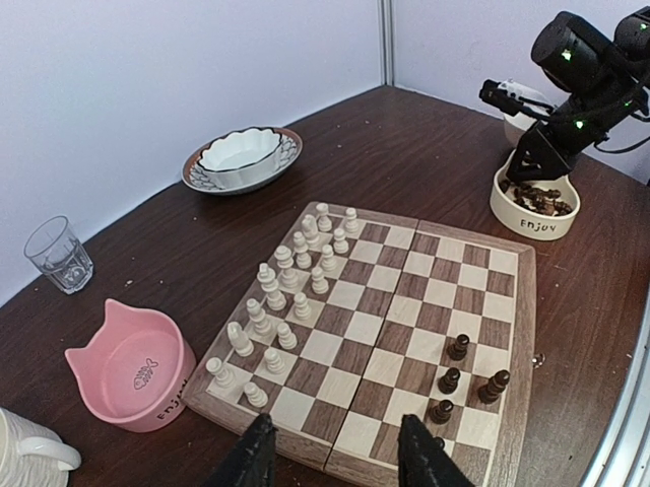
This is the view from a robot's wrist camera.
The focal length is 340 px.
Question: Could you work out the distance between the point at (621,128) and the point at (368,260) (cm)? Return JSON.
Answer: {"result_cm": 59.4}

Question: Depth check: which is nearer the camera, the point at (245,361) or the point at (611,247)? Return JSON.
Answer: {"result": "point at (245,361)"}

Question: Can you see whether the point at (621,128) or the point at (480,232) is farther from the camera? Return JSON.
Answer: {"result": "point at (621,128)"}

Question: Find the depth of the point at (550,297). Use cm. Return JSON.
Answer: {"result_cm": 32.6}

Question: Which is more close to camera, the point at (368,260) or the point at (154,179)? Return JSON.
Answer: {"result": "point at (368,260)"}

